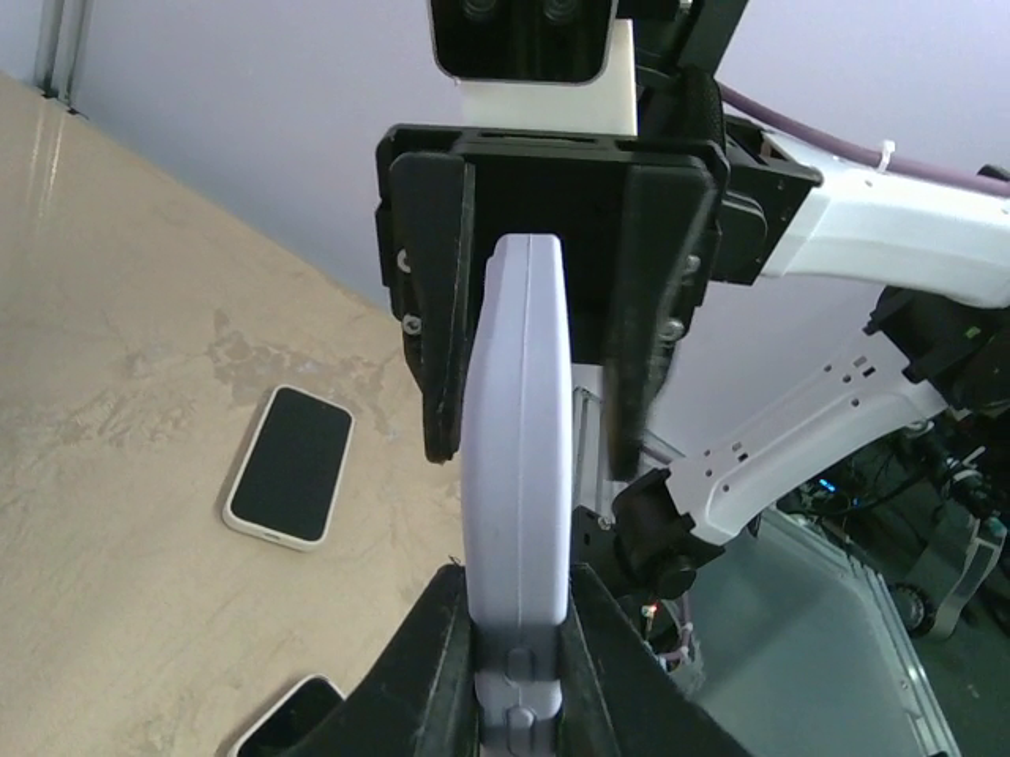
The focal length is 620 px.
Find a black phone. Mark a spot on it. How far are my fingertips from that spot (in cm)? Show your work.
Where the fingertips would meet: at (515, 598), depth ~ 9.5 cm
Black phone: at (281, 500), depth ~ 46.1 cm
Ahead = object depth - fingertip depth = 46.1 - 9.5 = 36.6 cm
Right of the fingertips ~ -17.0 cm
Down from the fingertips ~ 5.6 cm
Straight-line distance = sqrt(ahead**2 + right**2 + down**2) = sqrt(36.6**2 + (-17.0)**2 + 5.6**2) = 40.7 cm
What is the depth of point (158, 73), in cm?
68.9
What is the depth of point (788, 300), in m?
0.748
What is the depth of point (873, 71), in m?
0.604
